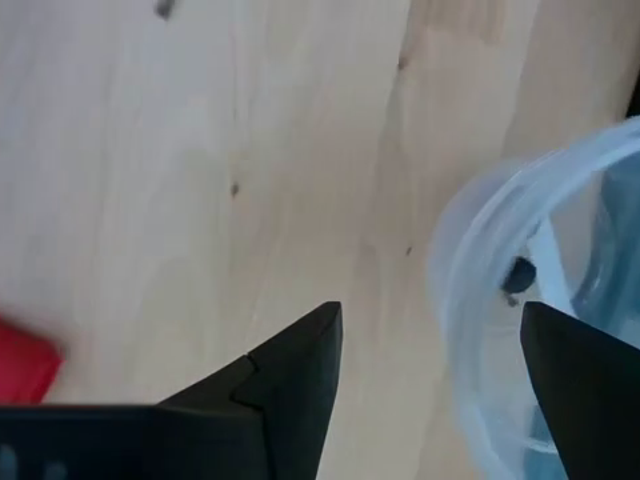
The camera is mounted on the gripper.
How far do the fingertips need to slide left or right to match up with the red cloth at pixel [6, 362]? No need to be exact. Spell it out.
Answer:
Left: one hundred thirty-nine millimetres.
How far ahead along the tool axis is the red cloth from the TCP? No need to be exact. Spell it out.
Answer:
Twenty-seven millimetres.
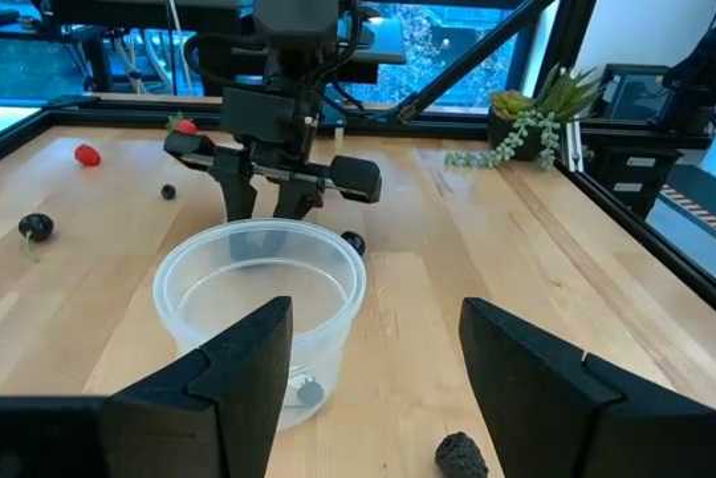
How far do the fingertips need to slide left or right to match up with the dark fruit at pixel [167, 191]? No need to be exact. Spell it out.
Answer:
Left: one hundred ninety-four millimetres.
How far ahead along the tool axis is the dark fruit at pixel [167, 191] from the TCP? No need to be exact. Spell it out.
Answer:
Three hundred forty-eight millimetres.
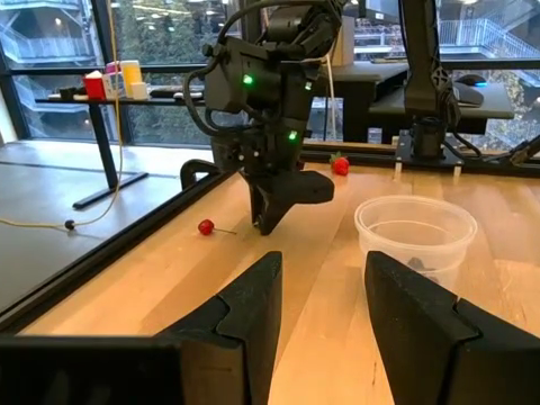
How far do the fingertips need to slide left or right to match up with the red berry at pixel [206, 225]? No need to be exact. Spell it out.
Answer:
Left: one hundred twenty-seven millimetres.
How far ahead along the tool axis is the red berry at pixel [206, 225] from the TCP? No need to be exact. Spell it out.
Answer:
Three hundred fifty-two millimetres.
